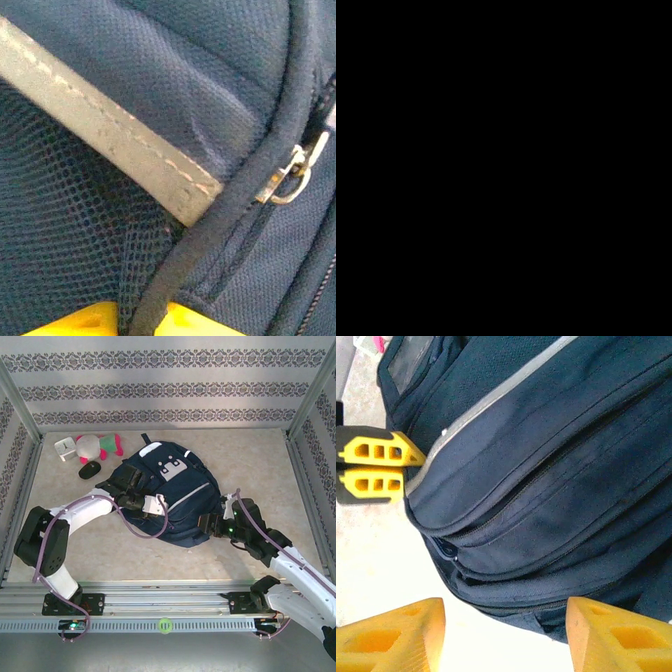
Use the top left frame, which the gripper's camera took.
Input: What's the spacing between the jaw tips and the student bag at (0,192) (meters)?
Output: Approx. 0.049 m
